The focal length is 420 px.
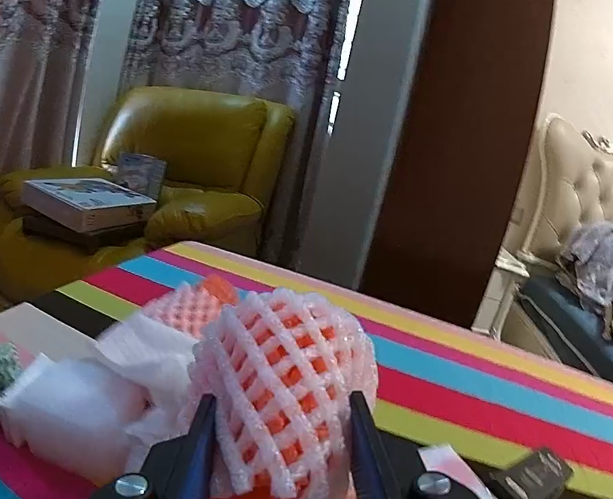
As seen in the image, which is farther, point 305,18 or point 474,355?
point 305,18

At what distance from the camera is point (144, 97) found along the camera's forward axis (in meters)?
1.731

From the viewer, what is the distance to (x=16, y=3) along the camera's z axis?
1.039m

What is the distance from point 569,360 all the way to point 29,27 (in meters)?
2.343

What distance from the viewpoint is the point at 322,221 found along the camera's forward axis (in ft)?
5.773

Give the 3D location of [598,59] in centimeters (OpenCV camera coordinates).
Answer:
(151.8, -104.3, 163.9)

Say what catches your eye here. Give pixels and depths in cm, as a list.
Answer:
- small black box (531, 479): 24.1 cm

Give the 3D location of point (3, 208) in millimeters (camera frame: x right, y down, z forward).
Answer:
(-1054, -180, 1197)

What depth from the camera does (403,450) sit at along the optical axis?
8.5 cm

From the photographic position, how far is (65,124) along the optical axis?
1525 mm

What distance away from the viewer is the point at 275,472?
0.288ft

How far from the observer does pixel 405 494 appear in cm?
7.1

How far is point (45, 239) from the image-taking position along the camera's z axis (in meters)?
1.099

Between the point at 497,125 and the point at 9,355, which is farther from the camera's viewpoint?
the point at 497,125

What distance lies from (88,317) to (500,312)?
1.753 metres

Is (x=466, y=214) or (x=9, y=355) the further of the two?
(x=466, y=214)

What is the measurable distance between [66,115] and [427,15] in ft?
4.785

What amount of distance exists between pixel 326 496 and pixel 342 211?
165.1 centimetres
